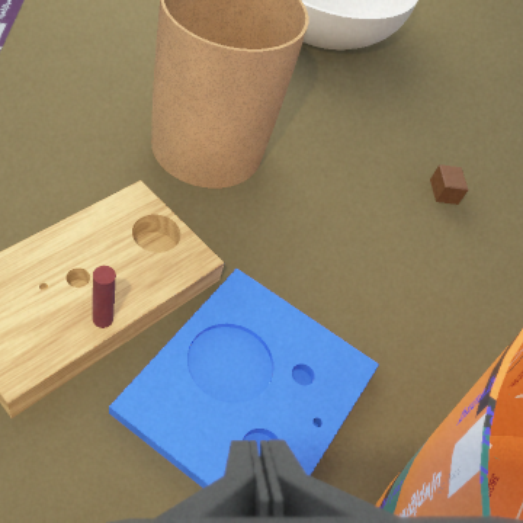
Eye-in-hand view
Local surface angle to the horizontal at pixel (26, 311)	0 deg
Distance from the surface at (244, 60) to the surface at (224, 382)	19.8 cm
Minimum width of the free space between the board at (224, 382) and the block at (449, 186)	17.4 cm
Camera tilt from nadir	39 deg
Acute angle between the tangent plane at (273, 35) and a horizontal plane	89 deg
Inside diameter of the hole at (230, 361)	5.4 cm
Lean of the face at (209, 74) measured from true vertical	1 deg
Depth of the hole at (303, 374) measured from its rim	0.8 cm
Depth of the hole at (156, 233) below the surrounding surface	1.9 cm
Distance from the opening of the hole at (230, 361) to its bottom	0.4 cm
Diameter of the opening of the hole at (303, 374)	1.5 cm
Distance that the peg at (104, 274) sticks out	4.7 cm
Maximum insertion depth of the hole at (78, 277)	1.3 cm
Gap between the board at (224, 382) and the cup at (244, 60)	8.2 cm
